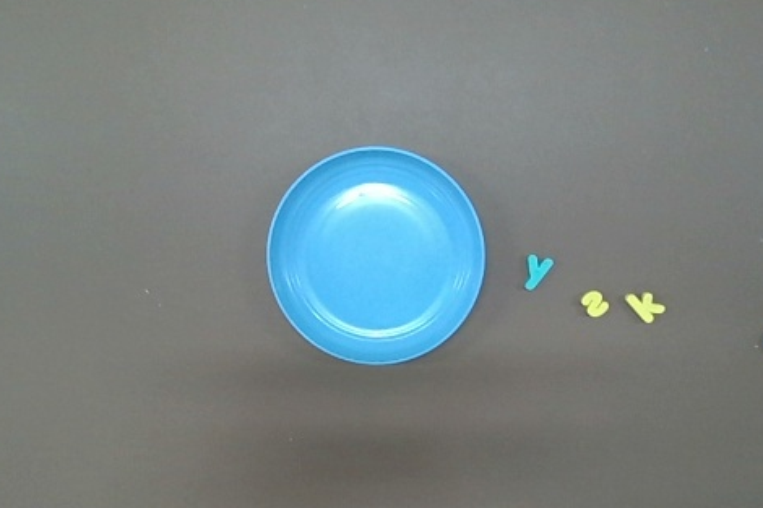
- the blue plate at (374, 239) broader than 28 centimetres
Write 1 for yes and 0 for no.
- 0
